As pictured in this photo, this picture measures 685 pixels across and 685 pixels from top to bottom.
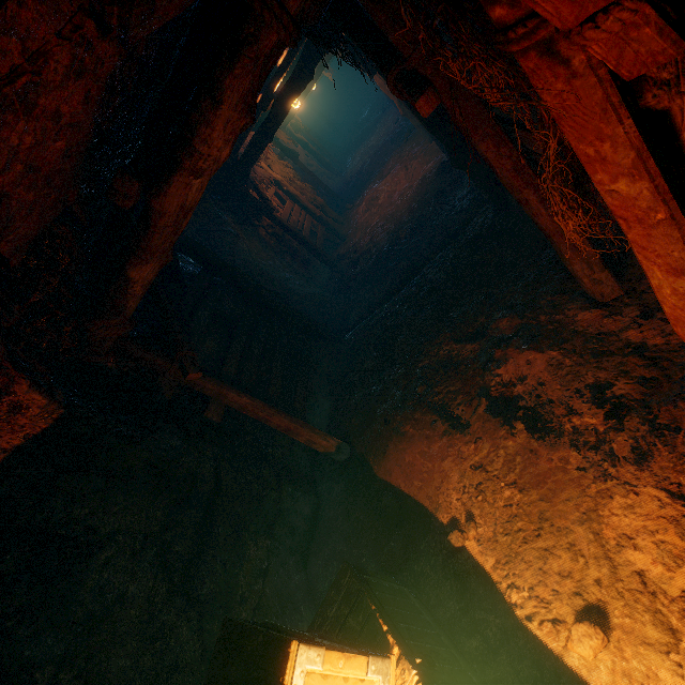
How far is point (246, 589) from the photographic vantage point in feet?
13.3

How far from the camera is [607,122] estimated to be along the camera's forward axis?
1.21 m

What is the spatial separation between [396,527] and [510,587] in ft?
5.08

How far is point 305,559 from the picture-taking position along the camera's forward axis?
16.6ft

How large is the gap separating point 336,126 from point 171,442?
31609 millimetres

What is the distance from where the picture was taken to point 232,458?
4.80 metres

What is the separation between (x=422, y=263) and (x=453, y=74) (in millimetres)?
6122

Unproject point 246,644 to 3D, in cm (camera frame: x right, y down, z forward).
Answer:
(-64, 201, 228)

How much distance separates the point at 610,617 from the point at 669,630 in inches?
11.8

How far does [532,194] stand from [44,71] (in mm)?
3375

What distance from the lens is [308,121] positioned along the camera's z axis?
969 inches

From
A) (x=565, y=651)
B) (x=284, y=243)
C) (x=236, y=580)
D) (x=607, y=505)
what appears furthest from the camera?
(x=284, y=243)

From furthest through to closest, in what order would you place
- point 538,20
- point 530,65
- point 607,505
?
point 607,505
point 530,65
point 538,20

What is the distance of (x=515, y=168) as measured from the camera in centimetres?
278

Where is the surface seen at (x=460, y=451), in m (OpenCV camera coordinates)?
(1.40, 1.29, 4.06)

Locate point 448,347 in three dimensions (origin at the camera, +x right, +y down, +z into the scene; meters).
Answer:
(1.57, 0.07, 5.05)

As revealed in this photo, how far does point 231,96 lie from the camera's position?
89.1 inches

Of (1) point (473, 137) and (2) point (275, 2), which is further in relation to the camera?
(1) point (473, 137)

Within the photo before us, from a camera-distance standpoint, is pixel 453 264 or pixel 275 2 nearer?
pixel 275 2

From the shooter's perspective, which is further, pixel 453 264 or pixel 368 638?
pixel 453 264

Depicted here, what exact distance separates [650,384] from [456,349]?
2.24 meters

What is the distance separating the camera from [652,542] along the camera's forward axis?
2402 mm

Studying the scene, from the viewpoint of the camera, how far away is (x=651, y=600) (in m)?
2.24
